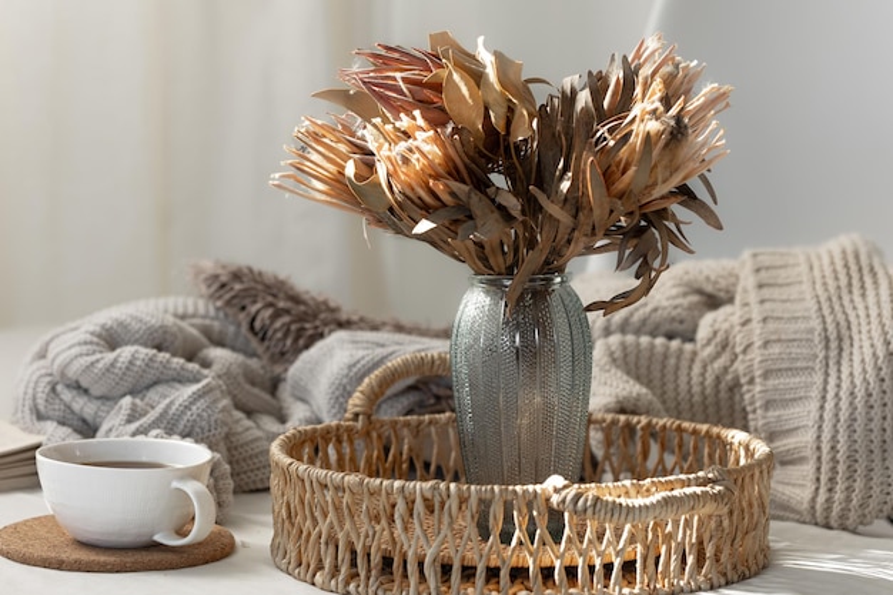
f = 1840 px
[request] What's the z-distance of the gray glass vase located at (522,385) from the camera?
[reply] Approximately 130.5 centimetres
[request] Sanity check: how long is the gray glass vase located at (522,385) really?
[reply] Approximately 18.9 centimetres
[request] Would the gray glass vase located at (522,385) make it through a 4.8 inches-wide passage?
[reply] Yes
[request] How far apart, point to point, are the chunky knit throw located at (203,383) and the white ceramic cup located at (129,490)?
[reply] Approximately 25.5 centimetres
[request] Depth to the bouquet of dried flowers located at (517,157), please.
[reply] Approximately 129.0 centimetres
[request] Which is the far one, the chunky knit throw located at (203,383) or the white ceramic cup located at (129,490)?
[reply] The chunky knit throw
